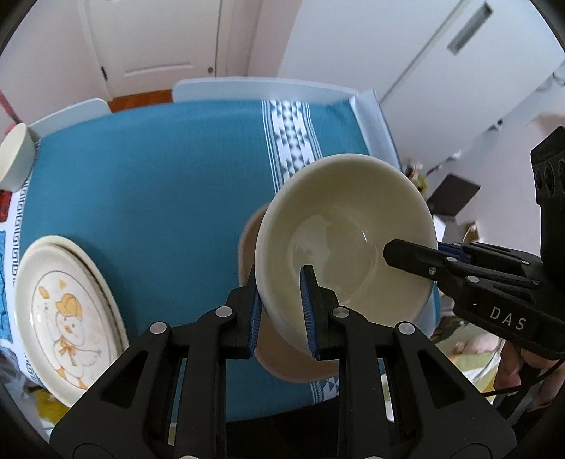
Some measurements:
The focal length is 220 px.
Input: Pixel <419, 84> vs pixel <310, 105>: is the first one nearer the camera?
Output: no
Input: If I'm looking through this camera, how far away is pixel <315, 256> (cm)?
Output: 15.9 cm
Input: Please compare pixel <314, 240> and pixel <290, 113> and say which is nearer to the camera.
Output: pixel <314, 240>
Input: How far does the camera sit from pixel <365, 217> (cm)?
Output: 16.2 cm
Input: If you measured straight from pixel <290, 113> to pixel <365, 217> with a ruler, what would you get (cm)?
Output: 19.9 cm
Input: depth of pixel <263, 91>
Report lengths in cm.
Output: 27.3 cm
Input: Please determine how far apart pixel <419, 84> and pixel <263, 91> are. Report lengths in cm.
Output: 44.0 cm
